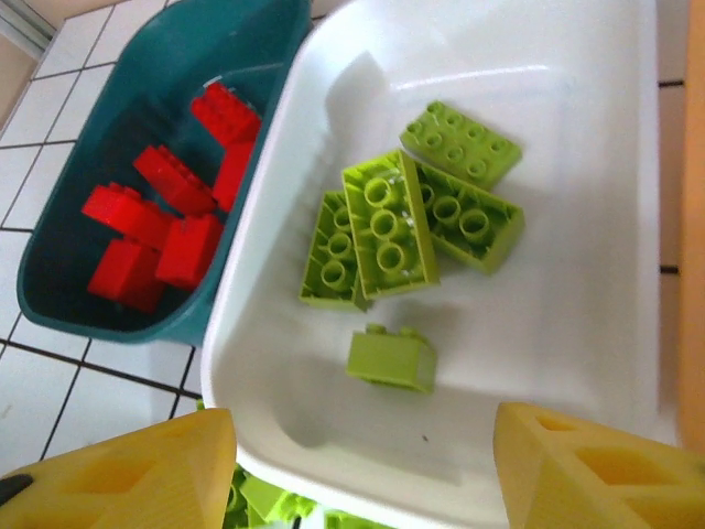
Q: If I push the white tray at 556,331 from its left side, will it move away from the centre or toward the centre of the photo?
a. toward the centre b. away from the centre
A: b
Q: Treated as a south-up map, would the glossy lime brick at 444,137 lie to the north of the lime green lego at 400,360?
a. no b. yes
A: a
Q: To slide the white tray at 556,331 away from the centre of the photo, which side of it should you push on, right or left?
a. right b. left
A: b
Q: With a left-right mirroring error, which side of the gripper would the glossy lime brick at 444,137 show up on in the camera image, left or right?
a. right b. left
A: b
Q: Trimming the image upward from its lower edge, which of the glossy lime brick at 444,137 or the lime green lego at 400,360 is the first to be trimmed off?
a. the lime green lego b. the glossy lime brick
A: a
